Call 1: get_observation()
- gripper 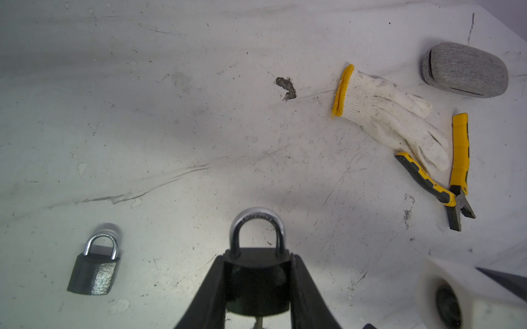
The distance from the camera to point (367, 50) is 26.3 centimetres.
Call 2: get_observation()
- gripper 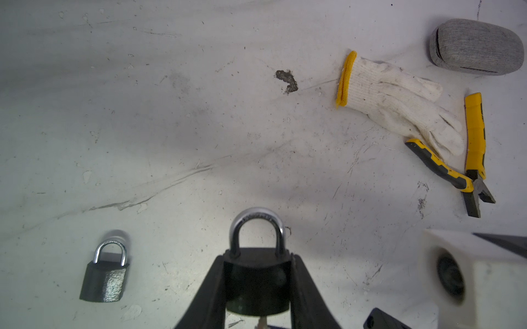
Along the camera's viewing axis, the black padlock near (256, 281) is 8.2 centimetres out.
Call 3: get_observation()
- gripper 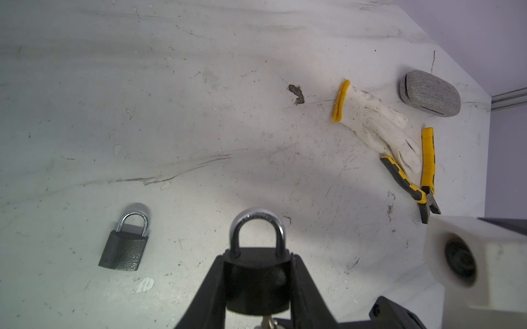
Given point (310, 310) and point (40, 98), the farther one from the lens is point (40, 98).
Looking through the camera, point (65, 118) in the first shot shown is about 17.1 centimetres away.
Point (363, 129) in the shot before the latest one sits 24.6 centimetres from the camera.
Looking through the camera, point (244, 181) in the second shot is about 20.7 centimetres away.
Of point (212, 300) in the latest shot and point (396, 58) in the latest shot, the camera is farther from point (396, 58) in the latest shot.
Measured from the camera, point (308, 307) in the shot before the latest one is 6.3 centimetres away.
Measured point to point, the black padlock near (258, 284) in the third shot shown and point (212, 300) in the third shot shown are 2.3 centimetres apart.
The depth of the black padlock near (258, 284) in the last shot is 8.1 centimetres.
